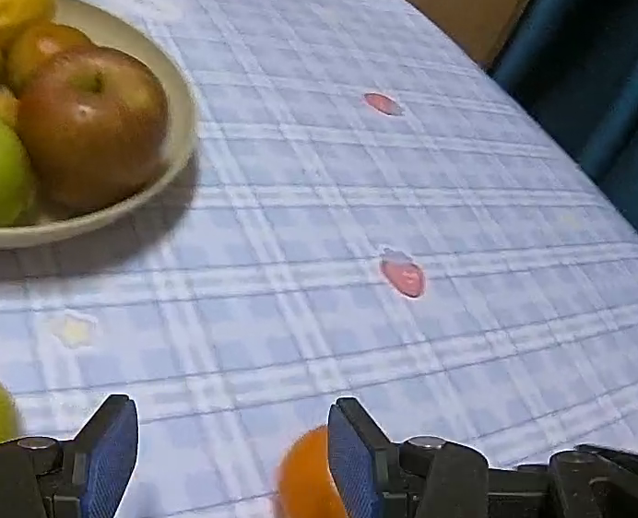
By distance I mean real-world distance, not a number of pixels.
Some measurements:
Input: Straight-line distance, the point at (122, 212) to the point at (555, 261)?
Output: Approx. 26.1 centimeters
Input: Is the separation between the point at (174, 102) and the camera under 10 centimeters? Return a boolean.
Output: False
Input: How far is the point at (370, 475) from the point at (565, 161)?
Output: Approx. 45.1 centimeters
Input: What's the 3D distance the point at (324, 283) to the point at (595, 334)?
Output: Approx. 16.6 centimeters
